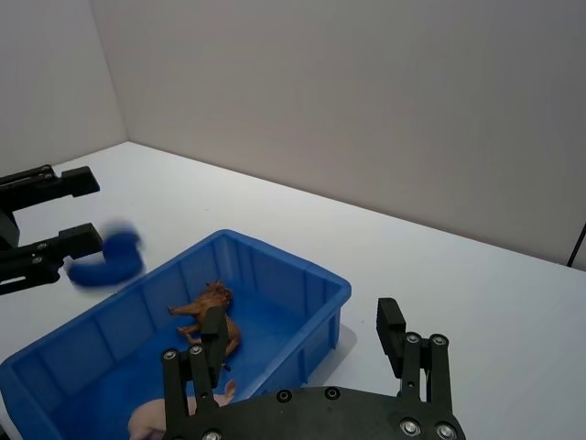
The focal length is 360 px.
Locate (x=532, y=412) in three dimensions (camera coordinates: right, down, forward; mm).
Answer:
(197, 158, 293)

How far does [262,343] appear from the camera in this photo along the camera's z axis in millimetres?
365

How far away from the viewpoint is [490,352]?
344 mm

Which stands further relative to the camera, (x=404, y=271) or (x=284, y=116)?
(x=284, y=116)

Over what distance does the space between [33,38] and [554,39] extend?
34.09 inches

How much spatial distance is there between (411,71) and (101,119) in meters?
0.730

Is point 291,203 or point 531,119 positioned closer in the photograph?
point 531,119

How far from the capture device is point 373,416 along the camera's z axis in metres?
0.107

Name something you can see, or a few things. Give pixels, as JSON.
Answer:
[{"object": "blue ball", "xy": [109, 257]}]

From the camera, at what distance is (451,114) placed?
451mm

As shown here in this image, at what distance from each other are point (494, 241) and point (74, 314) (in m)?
0.543

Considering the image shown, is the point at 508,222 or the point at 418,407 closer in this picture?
the point at 418,407

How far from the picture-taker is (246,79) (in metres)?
0.616

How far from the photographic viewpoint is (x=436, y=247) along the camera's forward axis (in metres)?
0.483

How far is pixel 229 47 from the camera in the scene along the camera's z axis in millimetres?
607

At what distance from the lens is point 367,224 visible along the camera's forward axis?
540 mm

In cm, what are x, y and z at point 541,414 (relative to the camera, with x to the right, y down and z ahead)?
(20.4, 15.9, 29.2)

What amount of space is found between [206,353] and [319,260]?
34.0 cm
